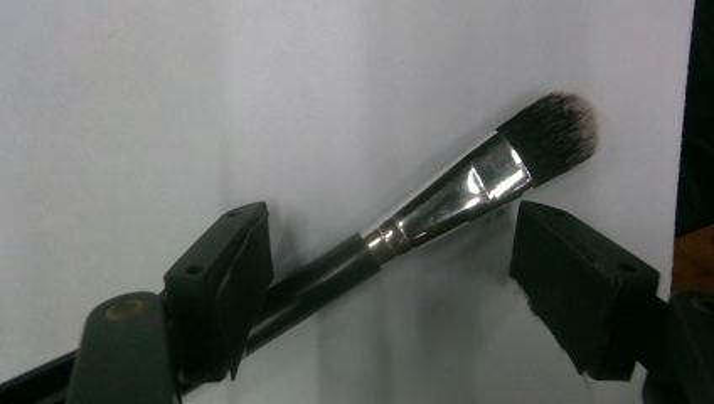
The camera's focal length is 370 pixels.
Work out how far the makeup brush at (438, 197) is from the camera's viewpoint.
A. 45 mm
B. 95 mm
B
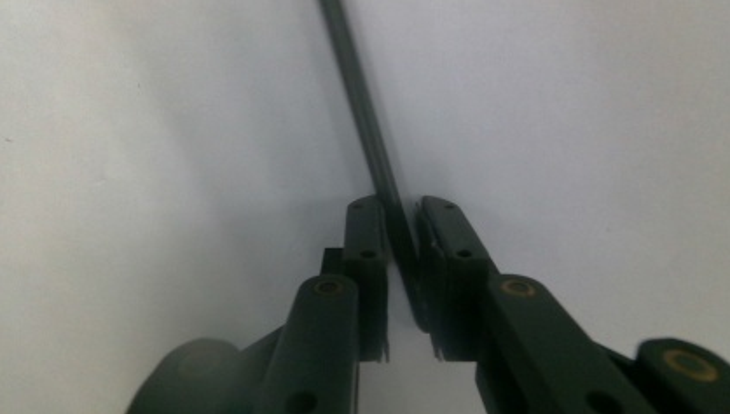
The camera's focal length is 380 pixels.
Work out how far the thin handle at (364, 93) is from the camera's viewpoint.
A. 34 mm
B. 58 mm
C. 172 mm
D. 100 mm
D
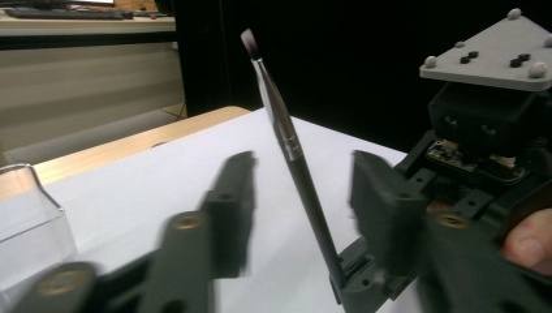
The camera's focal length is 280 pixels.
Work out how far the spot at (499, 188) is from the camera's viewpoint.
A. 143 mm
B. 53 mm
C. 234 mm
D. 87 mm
A
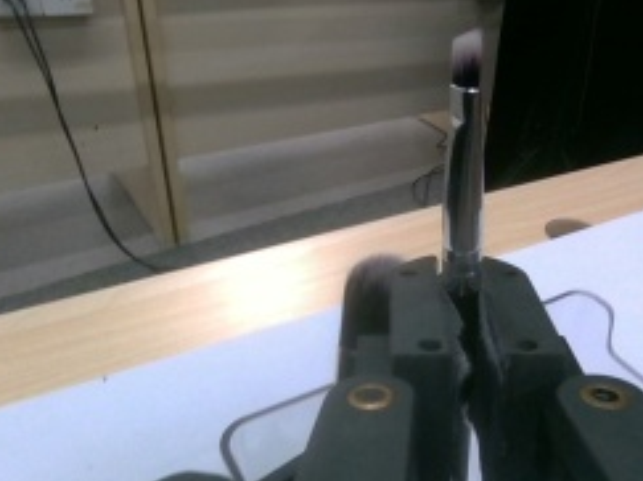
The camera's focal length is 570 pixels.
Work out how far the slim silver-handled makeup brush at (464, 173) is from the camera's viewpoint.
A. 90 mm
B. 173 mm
A
